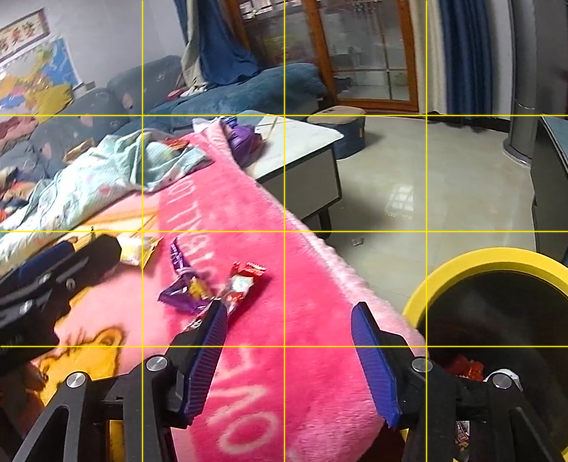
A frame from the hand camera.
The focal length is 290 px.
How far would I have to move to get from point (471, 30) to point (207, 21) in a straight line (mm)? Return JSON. {"result_mm": 2197}
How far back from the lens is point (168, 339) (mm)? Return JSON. {"result_mm": 240}
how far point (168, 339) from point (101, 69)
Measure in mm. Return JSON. {"result_mm": 3324}
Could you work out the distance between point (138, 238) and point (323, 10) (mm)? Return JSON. {"result_mm": 2476}
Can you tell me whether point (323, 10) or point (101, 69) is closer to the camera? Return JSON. {"result": "point (323, 10)"}
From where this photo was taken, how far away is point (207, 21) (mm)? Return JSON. {"result_mm": 2077}
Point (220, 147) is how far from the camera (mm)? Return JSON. {"result_mm": 732}
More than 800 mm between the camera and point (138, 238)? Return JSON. {"result": false}
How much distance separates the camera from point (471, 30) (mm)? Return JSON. {"result_mm": 1133}
